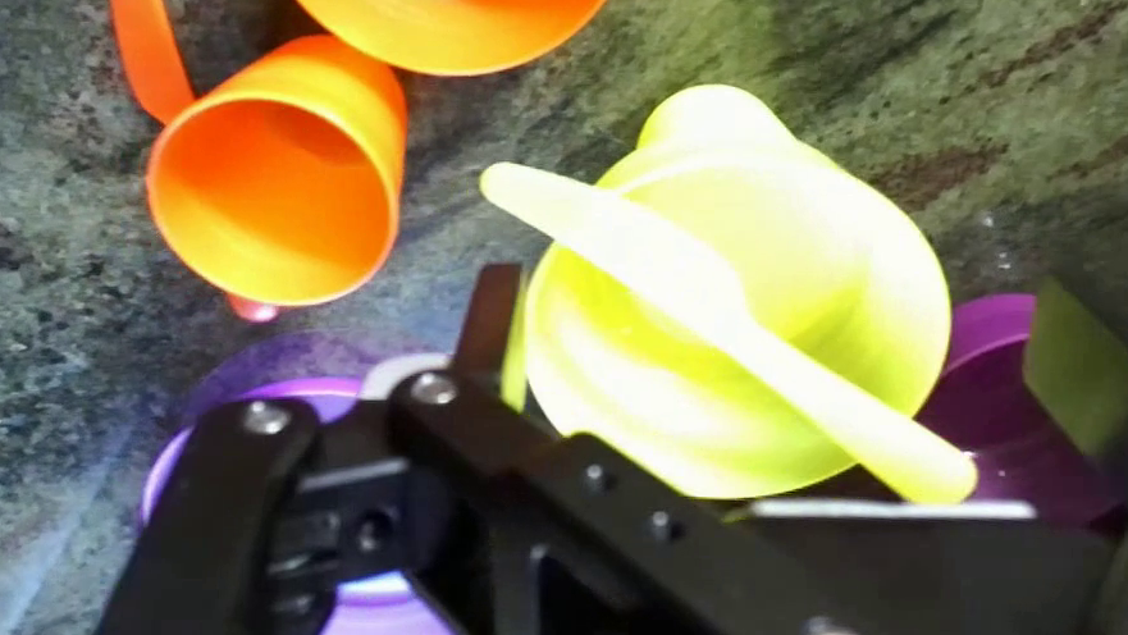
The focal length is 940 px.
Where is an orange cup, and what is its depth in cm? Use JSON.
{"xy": [283, 173], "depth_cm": 36.0}
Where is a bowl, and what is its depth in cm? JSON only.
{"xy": [446, 33], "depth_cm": 32.8}
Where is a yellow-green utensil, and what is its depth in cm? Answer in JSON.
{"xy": [721, 321], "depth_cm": 25.5}
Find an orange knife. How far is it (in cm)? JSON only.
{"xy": [144, 19], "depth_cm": 34.9}
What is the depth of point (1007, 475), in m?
0.43
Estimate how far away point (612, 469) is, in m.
0.09
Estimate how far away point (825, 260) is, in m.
0.26
